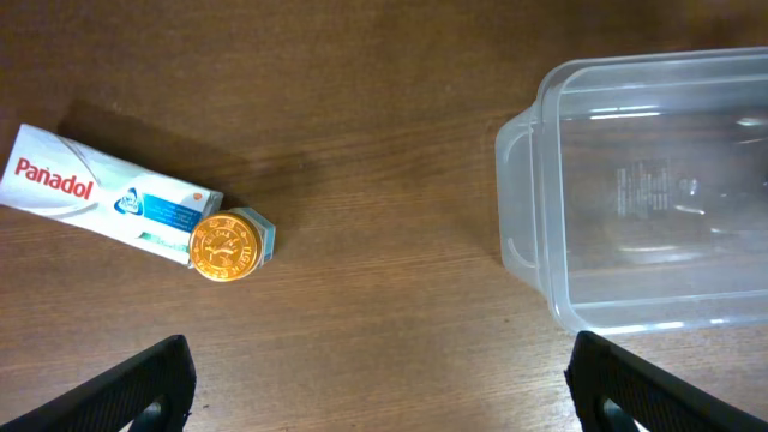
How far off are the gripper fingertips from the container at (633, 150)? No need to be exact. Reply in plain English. roughly 277 millimetres
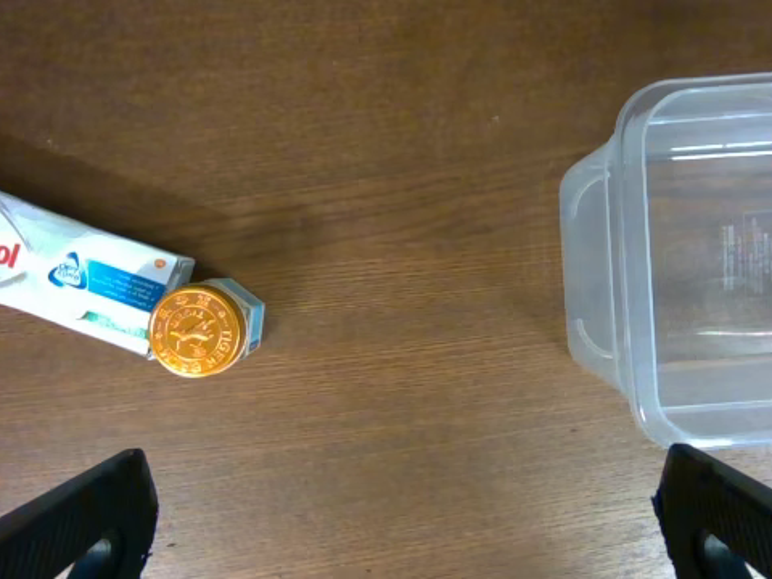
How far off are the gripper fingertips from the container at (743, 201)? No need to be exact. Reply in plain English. roughly 278 millimetres
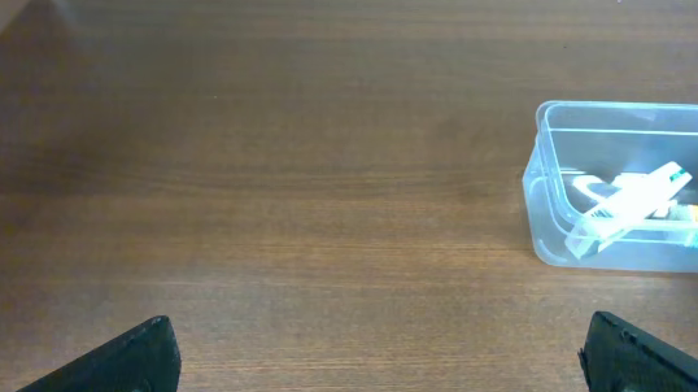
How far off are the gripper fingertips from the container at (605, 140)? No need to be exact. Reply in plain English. roughly 406 millimetres
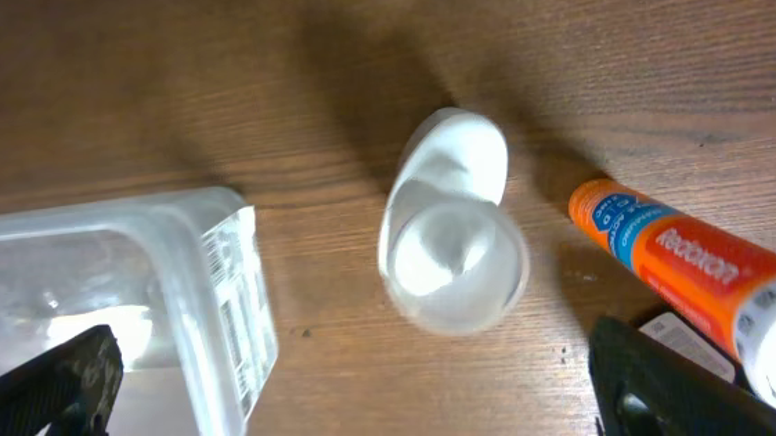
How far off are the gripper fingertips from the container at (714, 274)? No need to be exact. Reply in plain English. roughly 102 millimetres
